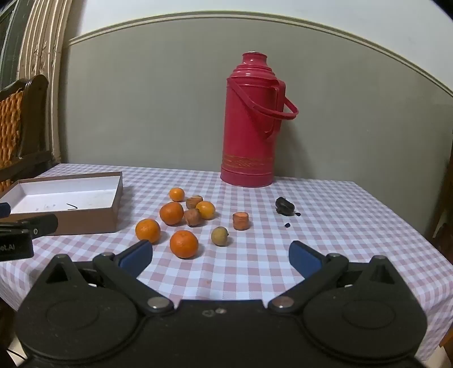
When the small yellow-green fruit at (x=219, y=235) is moved over to the tall red thermos at (x=250, y=124), does it end up farther from the camera or closer to it? -> farther
Which side of the tall red thermos at (x=250, y=124) is the box at (x=111, y=209) on in the image, left or right? -> left
For the small yellow-green fruit at (x=219, y=235) to end up at the box at (x=111, y=209), does it shift right or left? -> left
Tell me whether the box at (x=111, y=209) is left or right of the dark shrivelled fruit at (x=284, y=207) in the image. -> left
